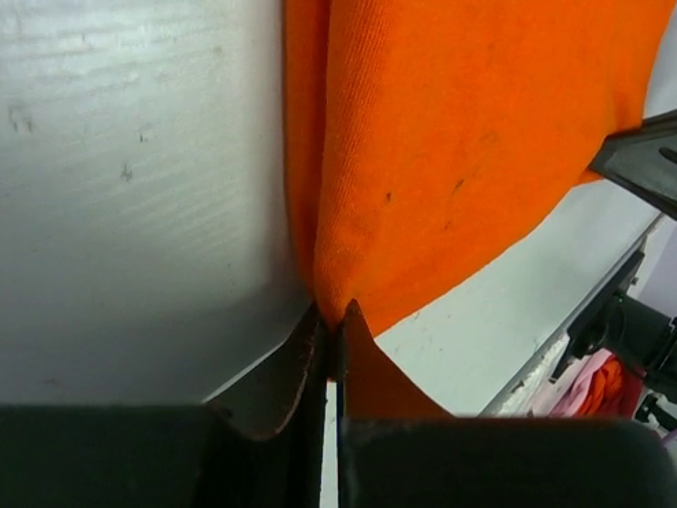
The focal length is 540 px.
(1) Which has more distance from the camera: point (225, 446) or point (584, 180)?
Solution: Point (584, 180) is more distant.
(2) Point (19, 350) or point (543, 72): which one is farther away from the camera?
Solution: Probably point (543, 72).
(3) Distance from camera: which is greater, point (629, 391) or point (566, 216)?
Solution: The more distant is point (629, 391).
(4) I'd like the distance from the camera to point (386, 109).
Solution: I'd say 114 mm.
